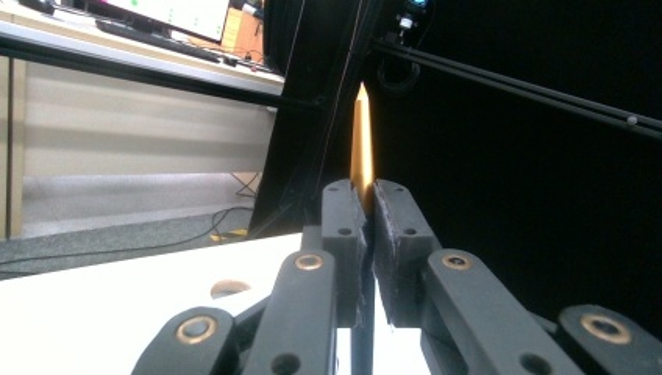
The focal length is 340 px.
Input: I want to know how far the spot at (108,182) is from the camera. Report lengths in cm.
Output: 168.1 centimeters
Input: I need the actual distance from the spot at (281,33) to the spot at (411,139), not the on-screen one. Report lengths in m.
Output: 1.262 meters
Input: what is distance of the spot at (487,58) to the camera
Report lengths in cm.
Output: 109.1 centimeters
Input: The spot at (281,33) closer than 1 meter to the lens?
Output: No
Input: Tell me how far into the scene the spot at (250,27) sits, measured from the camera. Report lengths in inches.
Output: 95.7 inches
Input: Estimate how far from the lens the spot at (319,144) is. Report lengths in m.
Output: 1.371 meters
